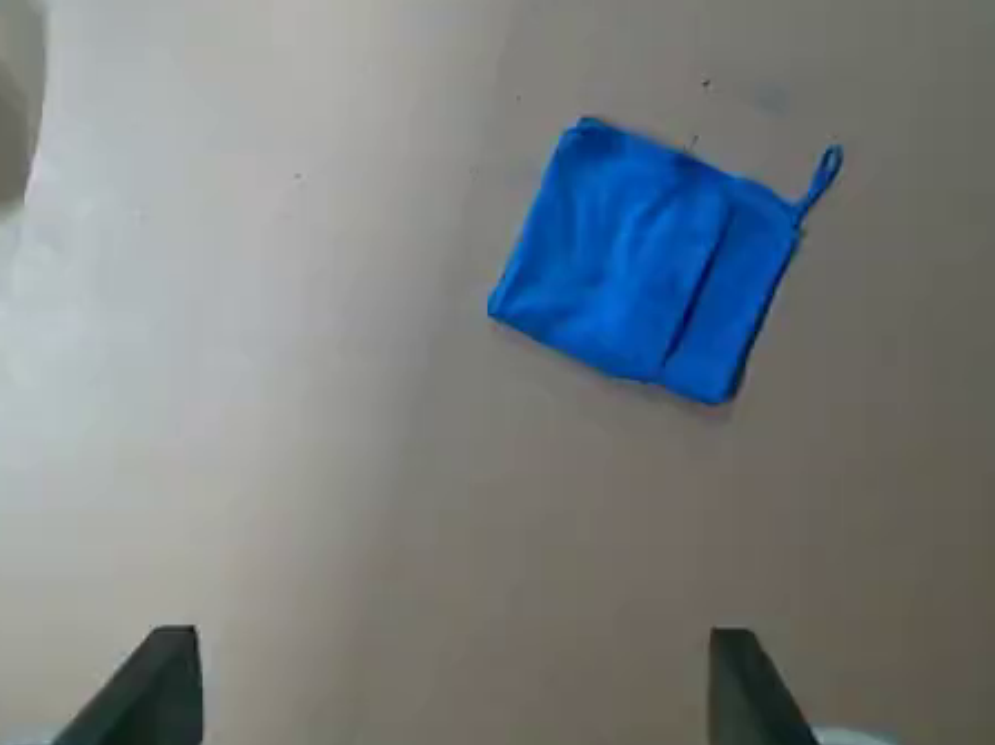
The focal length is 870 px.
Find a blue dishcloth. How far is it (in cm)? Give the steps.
Pixel: (651, 254)
Opposite edges: (543, 177), (775, 284)
Size in the image = √((775 − 543)² + (284 − 177)²) = 255 px
Actual size ≈ 17.0 cm
Depth = focal length × actual size / size in the image = 870 × 17.0 / 255 = 58.0 cm
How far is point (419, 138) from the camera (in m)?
0.57
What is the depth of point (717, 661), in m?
0.13
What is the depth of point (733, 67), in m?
0.56
